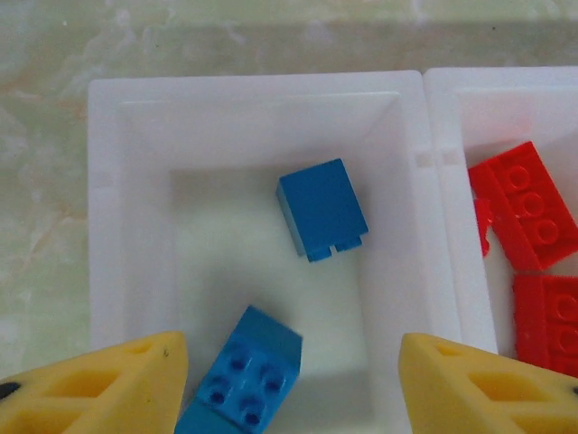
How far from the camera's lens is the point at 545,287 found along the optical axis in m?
0.18

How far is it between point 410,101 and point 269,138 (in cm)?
6.2

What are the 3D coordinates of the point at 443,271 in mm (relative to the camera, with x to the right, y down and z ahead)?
(54, 19, 123)

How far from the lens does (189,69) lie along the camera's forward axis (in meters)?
0.21

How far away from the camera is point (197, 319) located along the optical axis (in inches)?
7.25

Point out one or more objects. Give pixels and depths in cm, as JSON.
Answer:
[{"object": "red bin", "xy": [452, 99], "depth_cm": 13.3}, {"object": "blue bin", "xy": [108, 225], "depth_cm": 11.5}]

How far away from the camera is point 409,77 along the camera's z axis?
133 mm

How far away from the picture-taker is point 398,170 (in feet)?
0.45

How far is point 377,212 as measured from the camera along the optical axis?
16.2 cm

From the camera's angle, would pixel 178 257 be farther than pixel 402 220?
Yes

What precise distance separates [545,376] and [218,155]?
5.90 inches

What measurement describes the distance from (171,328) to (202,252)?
41mm

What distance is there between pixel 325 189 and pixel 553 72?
102 mm

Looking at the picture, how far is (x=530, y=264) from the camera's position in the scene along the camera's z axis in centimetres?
18.6

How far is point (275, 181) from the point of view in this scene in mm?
199

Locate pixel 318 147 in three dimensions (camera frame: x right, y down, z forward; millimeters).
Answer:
(14, -34, 174)

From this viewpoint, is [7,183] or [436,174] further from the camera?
[7,183]
